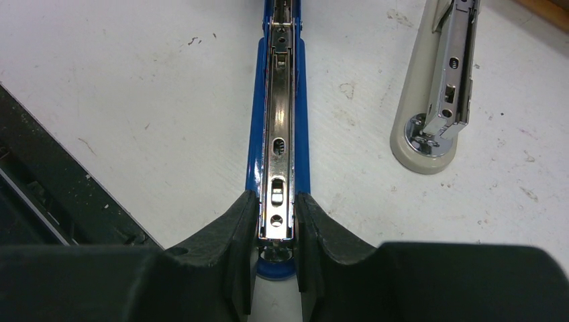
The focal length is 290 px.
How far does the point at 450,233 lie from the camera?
158 mm

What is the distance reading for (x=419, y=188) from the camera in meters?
0.167

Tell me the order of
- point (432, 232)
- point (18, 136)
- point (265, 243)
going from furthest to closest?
1. point (18, 136)
2. point (432, 232)
3. point (265, 243)

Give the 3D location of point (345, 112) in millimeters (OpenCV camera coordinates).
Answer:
(41, -31, 186)

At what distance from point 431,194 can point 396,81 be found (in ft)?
0.260

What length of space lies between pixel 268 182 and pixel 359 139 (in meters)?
0.069

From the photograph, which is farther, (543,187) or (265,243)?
(543,187)

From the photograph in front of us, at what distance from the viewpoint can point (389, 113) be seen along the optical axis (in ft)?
0.612

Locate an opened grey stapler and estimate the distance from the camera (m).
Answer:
(429,107), 0.160 m

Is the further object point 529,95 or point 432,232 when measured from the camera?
point 529,95

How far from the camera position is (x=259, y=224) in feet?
0.446

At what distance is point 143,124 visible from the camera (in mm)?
181

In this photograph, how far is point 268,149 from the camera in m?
0.149

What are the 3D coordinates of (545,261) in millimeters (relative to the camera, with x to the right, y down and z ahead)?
(30, 11, 33)

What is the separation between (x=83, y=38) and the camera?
0.208 m

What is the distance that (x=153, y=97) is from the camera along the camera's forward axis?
7.43 inches

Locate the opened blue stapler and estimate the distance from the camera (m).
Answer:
(276,100), 0.159 m

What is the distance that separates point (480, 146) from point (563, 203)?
2.07 inches
